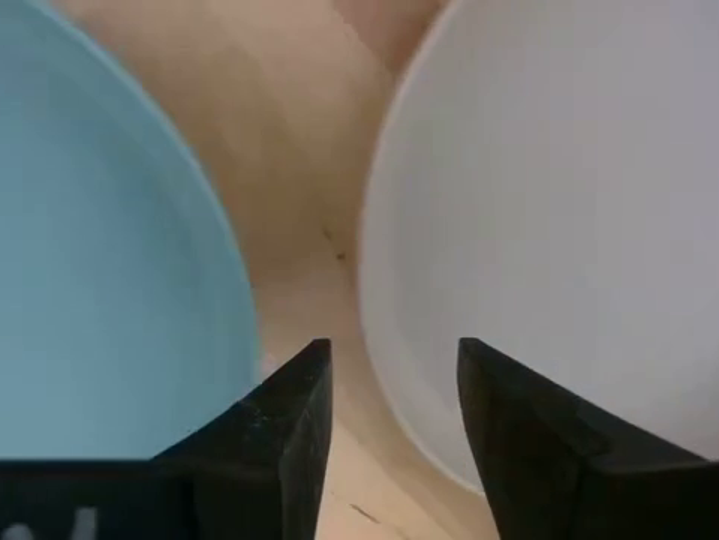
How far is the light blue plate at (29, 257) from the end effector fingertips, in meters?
0.102
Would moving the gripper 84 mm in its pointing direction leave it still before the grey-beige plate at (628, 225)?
No.
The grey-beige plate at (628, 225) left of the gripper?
No.
